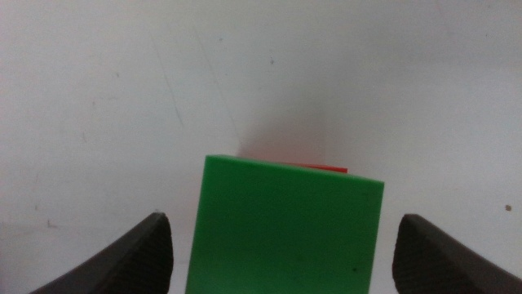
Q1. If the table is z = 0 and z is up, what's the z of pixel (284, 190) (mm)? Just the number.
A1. 93

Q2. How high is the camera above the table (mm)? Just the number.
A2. 191

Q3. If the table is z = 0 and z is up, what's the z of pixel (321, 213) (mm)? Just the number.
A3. 93

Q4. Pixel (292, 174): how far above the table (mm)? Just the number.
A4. 92

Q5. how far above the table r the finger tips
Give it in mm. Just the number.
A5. 71

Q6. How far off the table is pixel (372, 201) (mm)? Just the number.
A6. 92

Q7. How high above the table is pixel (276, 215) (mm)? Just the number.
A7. 93

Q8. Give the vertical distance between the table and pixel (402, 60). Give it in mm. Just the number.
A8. 0

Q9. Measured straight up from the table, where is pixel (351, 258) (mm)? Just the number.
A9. 94

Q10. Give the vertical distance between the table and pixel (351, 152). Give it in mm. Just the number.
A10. 0

